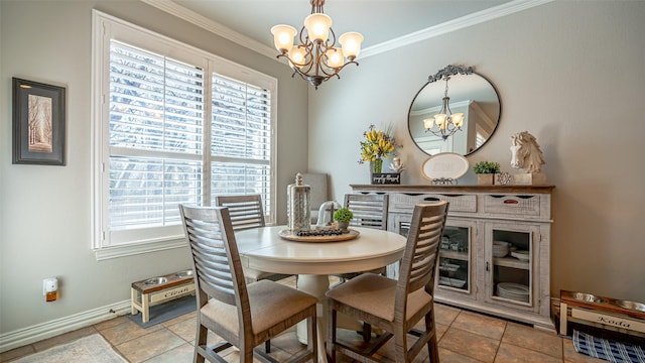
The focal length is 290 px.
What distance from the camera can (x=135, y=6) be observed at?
101 inches

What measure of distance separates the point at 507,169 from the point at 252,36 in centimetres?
310

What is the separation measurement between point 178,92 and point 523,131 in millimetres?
3262

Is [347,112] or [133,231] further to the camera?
[347,112]

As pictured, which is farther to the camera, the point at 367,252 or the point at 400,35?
the point at 400,35

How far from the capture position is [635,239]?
228 centimetres

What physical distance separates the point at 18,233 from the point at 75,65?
1.29 m

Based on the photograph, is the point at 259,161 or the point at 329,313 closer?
the point at 329,313

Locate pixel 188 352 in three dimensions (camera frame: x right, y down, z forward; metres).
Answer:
(-0.90, 1.15, 1.97)

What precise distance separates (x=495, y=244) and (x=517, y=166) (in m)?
0.69

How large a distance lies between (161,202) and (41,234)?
2.69 feet

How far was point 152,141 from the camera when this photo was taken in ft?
8.62

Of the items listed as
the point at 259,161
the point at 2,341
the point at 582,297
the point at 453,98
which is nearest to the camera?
the point at 2,341

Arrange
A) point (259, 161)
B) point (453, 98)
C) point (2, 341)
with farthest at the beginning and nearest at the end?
point (259, 161) → point (453, 98) → point (2, 341)

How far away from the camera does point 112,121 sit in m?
2.40

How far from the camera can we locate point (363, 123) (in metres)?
3.80

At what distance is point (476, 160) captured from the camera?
297cm

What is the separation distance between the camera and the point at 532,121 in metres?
2.68

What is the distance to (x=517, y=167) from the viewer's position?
97.3 inches

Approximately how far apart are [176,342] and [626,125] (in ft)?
12.5

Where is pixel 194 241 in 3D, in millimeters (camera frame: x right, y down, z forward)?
(-656, 306, 1489)

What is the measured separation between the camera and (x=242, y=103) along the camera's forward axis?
11.2 ft

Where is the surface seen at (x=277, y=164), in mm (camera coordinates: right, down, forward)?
(-598, -222, 3895)
